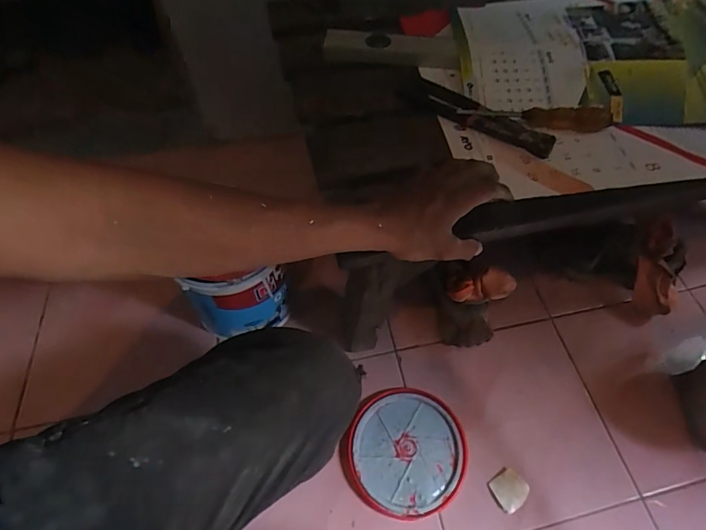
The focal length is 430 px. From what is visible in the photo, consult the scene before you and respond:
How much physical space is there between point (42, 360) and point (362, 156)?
2.194 feet

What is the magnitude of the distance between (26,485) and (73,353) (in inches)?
18.36

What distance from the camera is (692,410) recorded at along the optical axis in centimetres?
68.5

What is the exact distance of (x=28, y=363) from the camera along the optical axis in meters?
0.793

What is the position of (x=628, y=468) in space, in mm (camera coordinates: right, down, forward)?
(427, 315, 656)

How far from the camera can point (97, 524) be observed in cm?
37.6

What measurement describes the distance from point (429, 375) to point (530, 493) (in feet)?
0.734

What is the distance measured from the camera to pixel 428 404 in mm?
710

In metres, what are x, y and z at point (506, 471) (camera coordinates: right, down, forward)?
(0.233, 0.310, 0.652)

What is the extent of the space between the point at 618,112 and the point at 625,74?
3.00 inches

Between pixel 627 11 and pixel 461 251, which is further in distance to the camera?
pixel 627 11

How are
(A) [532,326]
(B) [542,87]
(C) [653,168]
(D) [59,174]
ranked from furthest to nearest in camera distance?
1. (A) [532,326]
2. (B) [542,87]
3. (C) [653,168]
4. (D) [59,174]

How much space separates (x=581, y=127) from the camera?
53.3cm

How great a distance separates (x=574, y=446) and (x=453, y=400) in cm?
19.7

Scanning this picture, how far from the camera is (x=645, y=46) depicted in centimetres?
59.9

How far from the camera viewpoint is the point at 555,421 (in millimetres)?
693

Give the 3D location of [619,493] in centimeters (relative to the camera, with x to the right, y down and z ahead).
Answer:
(39.9, 34.0, 63.6)

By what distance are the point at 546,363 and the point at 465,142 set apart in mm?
435

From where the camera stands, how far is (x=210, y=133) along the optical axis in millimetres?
995

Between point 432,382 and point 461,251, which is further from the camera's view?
point 432,382

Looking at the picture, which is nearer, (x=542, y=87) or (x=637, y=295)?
(x=542, y=87)

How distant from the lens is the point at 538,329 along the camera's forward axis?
30.55 inches

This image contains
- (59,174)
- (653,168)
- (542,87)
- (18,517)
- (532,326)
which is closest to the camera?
(59,174)
